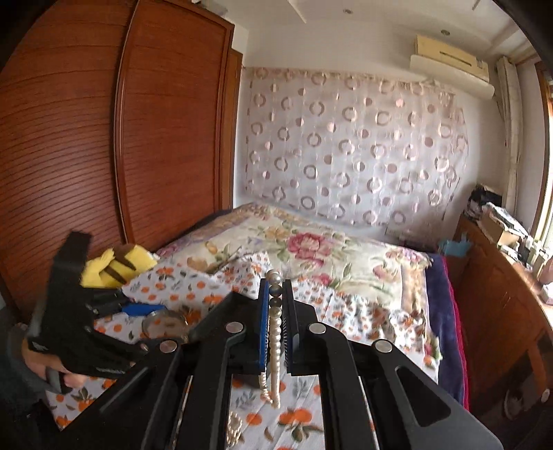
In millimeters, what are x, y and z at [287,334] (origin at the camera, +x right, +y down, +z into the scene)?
(5, 40, 79)

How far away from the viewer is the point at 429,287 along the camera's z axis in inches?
35.02

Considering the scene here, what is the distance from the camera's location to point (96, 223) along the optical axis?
0.700 meters

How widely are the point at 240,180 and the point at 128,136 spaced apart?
174.5 centimetres

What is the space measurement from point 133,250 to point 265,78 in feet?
6.958

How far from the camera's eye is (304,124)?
6.194 ft

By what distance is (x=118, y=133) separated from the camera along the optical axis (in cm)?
64.5

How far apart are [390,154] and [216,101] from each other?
152.5cm

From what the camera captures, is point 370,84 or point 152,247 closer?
point 152,247

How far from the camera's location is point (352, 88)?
5.091ft

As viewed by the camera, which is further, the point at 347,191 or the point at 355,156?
the point at 347,191

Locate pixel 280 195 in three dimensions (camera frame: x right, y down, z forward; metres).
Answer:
(0.058, -0.411, 2.286)

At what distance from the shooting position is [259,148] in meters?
2.179

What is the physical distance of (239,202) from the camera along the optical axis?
253.0 cm

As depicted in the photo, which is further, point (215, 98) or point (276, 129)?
point (276, 129)

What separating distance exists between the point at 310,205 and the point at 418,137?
1300 mm

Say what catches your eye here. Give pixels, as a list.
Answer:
- pearl necklace (274,349)

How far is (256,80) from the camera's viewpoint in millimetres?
1874
